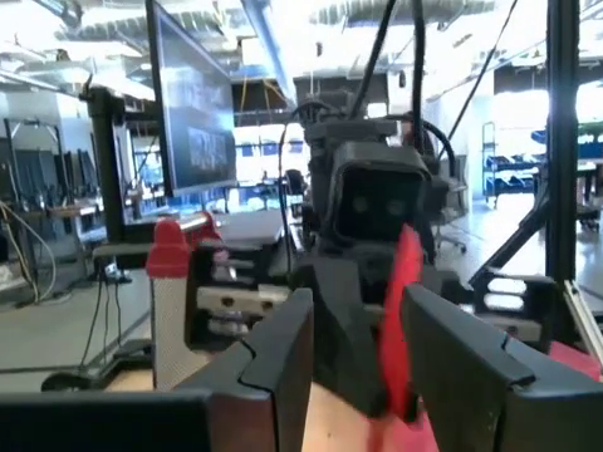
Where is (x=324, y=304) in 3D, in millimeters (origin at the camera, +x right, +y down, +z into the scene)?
(10, 32, 164)

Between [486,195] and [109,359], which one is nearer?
[109,359]

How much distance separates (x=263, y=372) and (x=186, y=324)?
15.7 cm

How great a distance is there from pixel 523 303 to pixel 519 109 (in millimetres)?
5856

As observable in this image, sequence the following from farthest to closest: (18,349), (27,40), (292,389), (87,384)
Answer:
(27,40) → (18,349) → (87,384) → (292,389)

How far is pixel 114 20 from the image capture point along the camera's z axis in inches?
184.05

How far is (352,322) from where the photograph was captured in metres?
0.149

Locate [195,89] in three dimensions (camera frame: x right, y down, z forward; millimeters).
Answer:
(-284, -367, 1108)

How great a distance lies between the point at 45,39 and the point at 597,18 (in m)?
6.529

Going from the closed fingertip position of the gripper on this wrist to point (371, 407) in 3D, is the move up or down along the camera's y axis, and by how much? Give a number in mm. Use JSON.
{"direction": "down", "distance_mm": 35}

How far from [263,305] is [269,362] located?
139 mm

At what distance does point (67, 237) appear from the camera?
4.924 meters

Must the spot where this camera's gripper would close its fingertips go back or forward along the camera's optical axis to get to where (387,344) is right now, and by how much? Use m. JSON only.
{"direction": "forward", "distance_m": 0.021}

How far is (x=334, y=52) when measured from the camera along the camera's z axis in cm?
555.7

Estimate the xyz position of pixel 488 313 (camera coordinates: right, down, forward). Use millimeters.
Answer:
(95, 44, 202)

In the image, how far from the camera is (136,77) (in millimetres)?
5389

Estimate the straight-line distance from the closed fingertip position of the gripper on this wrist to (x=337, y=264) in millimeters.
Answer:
76

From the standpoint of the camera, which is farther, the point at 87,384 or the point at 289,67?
the point at 289,67

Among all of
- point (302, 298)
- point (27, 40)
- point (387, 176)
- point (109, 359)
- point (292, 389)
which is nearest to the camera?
point (292, 389)

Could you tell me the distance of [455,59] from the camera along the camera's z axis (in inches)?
207.16

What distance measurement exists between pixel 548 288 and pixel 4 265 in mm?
5442

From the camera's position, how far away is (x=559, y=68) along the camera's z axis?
58.5 centimetres

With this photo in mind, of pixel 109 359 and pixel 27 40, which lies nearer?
pixel 109 359

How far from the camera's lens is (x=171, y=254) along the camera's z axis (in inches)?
19.58

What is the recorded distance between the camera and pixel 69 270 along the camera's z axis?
15.572 feet

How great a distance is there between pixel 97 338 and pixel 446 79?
4980mm

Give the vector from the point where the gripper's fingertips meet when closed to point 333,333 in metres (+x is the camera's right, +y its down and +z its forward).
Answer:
(-0.002, 0.021, 0.047)
